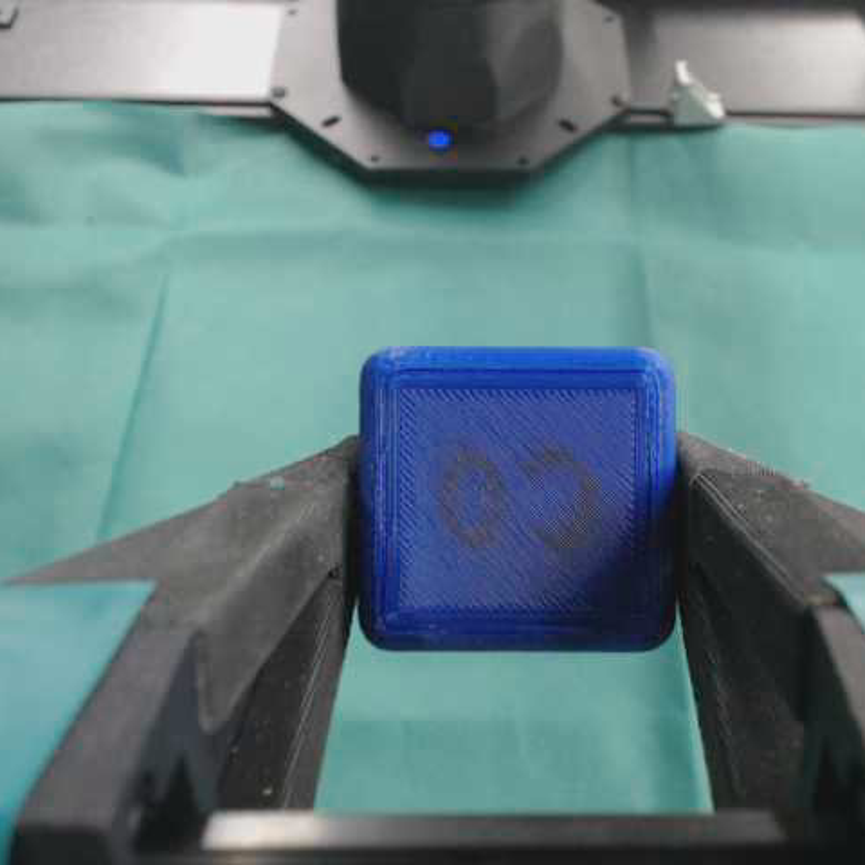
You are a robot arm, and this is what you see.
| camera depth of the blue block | 15 centimetres. |
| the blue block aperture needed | 4 centimetres. |
